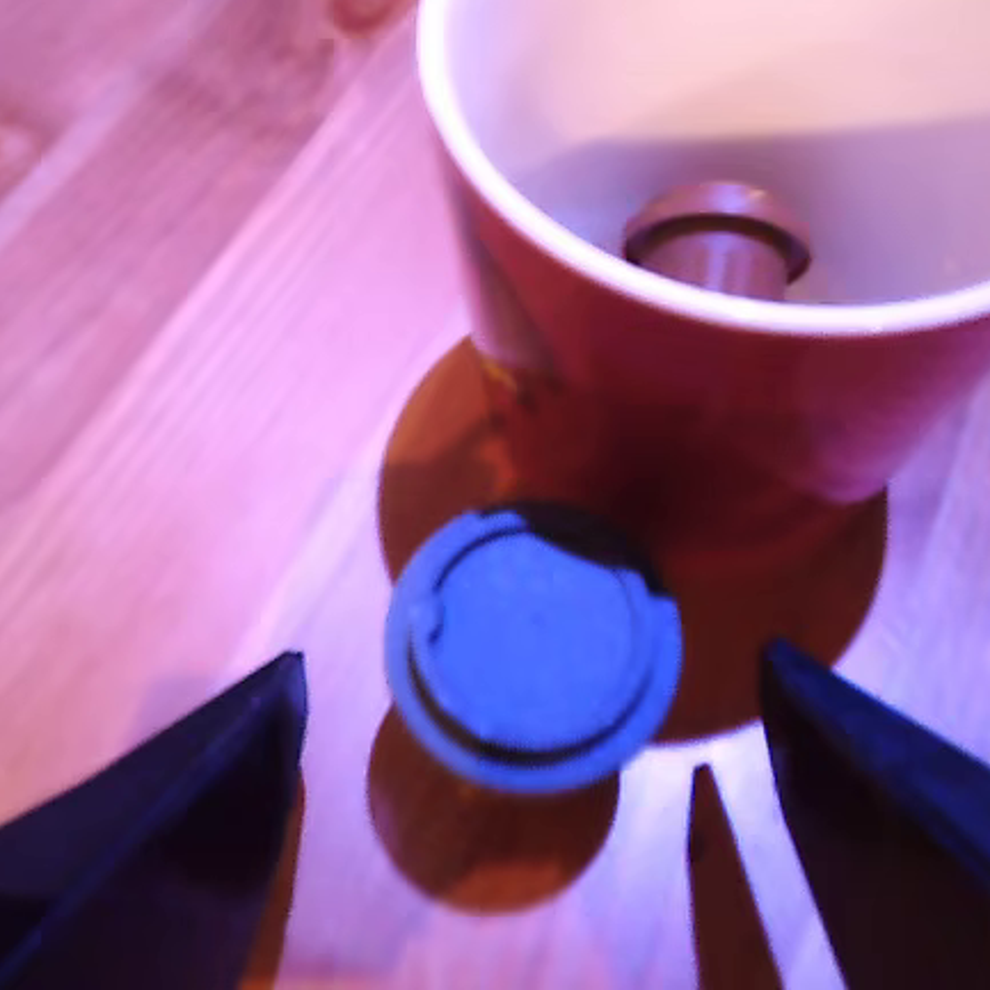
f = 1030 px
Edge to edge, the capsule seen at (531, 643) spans 3.6 cm.
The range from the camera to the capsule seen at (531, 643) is 12.4 cm.
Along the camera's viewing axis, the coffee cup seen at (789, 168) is 17.2 cm out.
